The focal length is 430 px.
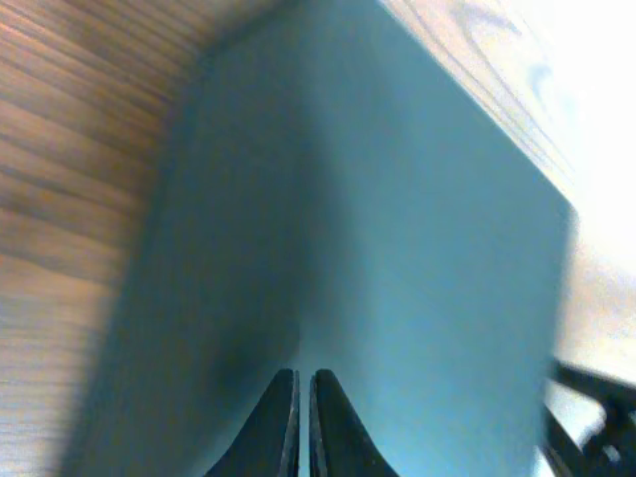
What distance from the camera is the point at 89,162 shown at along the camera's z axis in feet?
0.497

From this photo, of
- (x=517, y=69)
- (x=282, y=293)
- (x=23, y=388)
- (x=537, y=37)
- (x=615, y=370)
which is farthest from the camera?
(x=615, y=370)

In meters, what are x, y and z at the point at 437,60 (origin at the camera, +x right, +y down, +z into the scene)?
(0.082, -0.122, 0.297)

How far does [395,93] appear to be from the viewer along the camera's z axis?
24.9cm

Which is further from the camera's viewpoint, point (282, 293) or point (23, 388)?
point (282, 293)

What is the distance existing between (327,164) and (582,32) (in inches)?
17.20

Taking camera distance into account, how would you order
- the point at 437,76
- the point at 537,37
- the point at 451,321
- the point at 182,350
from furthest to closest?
the point at 537,37, the point at 437,76, the point at 451,321, the point at 182,350

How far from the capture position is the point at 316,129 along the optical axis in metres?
0.210

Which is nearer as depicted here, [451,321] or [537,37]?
[451,321]

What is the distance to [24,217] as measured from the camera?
0.138 metres

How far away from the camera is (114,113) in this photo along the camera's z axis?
157 mm

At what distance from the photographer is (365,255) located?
21.8 centimetres

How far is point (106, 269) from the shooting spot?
0.511ft

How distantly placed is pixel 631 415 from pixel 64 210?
0.906 ft

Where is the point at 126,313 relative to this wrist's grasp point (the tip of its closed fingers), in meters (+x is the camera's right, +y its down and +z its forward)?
(-0.068, -0.005, 0.065)

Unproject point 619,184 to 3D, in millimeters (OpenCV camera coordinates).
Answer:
(411, -73, 598)

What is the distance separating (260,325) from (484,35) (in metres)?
0.303

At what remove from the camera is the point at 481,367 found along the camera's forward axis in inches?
10.14

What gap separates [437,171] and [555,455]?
164 mm

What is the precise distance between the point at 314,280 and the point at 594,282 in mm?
462

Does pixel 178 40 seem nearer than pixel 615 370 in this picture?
Yes

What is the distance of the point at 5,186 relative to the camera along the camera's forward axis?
0.440 feet

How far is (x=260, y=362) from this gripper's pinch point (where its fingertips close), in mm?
90

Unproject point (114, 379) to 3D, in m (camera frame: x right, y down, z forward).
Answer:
(-0.076, 0.053, 0.157)

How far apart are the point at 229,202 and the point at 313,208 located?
0.041 meters

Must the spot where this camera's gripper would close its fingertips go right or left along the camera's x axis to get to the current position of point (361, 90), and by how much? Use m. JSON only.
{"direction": "right", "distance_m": 0.027}

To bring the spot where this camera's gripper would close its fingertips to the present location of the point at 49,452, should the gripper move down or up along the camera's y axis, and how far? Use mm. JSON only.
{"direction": "down", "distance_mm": 40}
